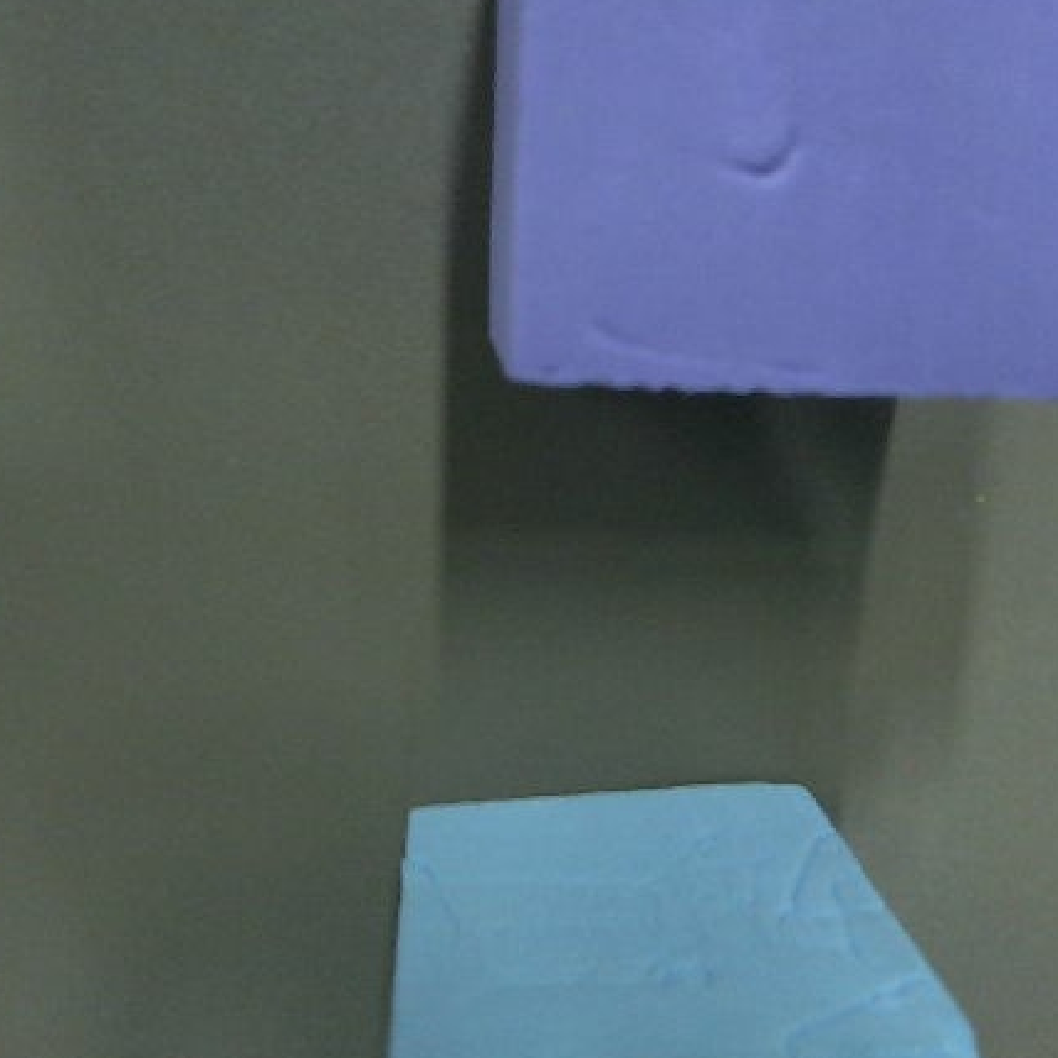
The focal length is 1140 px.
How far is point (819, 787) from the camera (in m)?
0.18
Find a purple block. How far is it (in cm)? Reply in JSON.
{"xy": [824, 149], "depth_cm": 9.9}
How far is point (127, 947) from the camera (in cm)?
17.2
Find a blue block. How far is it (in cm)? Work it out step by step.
Pixel: (648, 940)
Edges: (399, 939), (908, 939)
Apparent span = 908 - 399 = 509 px
Physical span ≈ 5.8 cm
Distance = focal length * physical span / apparent span = 1140 * 5.8 / 509 = 13.0 cm
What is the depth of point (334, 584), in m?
0.16
